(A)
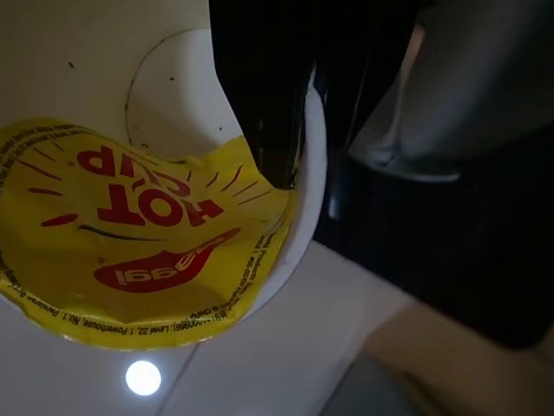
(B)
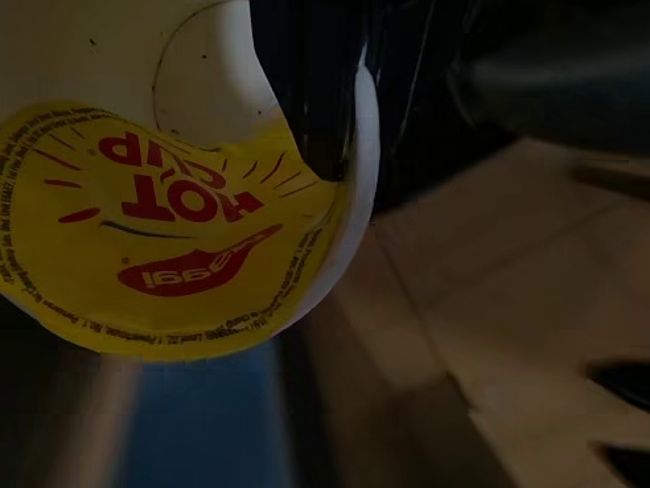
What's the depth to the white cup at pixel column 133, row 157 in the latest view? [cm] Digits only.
13.5

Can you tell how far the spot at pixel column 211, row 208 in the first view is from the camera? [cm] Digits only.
13.6

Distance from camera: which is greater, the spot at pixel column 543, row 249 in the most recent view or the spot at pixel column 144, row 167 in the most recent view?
spot at pixel column 543, row 249 in the most recent view

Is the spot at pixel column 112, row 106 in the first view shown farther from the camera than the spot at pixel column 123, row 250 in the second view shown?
Yes

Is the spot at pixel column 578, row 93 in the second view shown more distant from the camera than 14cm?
Yes

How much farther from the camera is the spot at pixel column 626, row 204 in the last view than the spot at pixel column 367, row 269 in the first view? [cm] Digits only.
27.3

